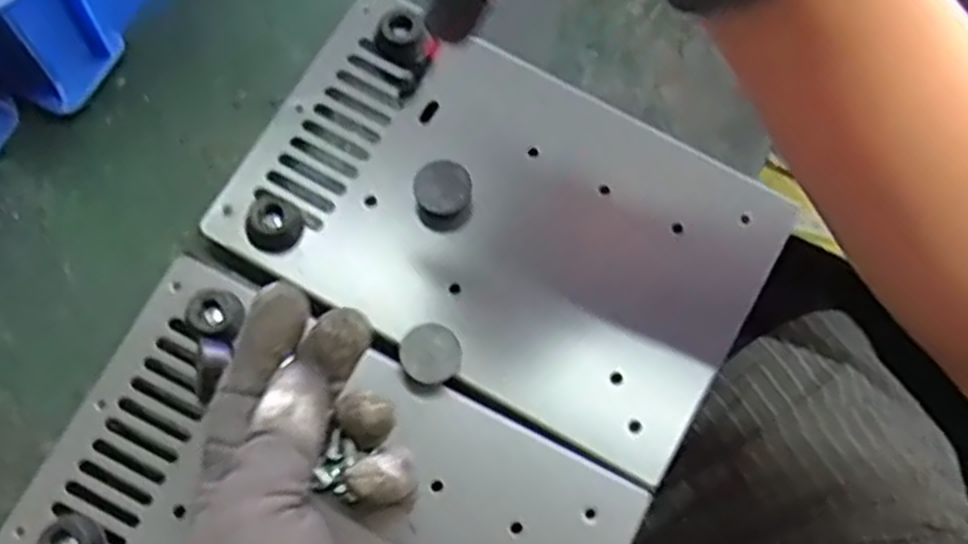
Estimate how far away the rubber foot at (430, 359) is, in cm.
36.7
